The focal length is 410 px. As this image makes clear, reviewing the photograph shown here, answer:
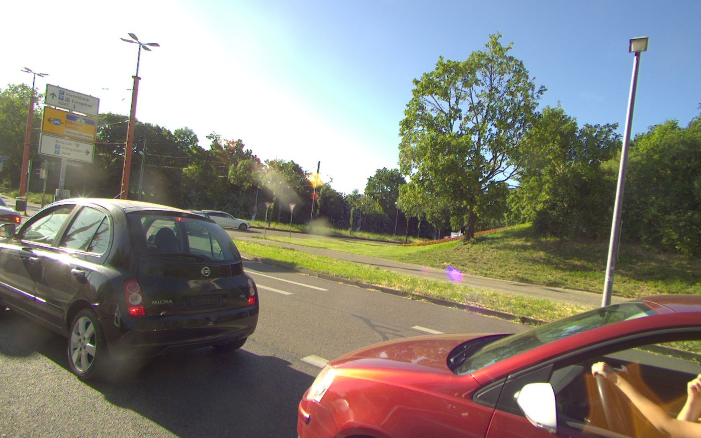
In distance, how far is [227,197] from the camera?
75.6 metres

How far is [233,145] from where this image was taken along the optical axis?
3070 inches

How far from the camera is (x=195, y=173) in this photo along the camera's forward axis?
77.9 metres

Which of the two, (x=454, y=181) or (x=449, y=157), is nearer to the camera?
(x=449, y=157)

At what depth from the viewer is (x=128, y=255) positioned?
3.55 meters

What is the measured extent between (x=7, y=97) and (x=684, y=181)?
9271cm

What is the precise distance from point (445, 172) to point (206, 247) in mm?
16769

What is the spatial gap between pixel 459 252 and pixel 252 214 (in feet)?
192

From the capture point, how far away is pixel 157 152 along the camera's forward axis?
64784mm

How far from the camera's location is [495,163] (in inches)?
940

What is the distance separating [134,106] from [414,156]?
21.4 metres

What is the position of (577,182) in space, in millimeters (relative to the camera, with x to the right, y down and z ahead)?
(10956, -1684, 19251)

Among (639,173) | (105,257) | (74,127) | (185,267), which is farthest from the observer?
(74,127)

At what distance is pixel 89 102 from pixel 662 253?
2788 centimetres

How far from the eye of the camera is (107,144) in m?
64.7

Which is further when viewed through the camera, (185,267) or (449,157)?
(449,157)

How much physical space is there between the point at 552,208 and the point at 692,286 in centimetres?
818

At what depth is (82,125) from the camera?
69.8ft

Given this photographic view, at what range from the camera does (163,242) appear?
4730 millimetres

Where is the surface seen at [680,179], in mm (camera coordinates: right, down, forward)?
(15365, -1786, 18396)

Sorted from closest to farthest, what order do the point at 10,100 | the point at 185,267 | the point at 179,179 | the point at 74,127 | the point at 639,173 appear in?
1. the point at 185,267
2. the point at 639,173
3. the point at 74,127
4. the point at 179,179
5. the point at 10,100

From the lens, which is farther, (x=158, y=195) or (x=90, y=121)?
(x=158, y=195)

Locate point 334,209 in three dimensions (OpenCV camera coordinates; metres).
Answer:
(-3.13, -1.71, 80.31)
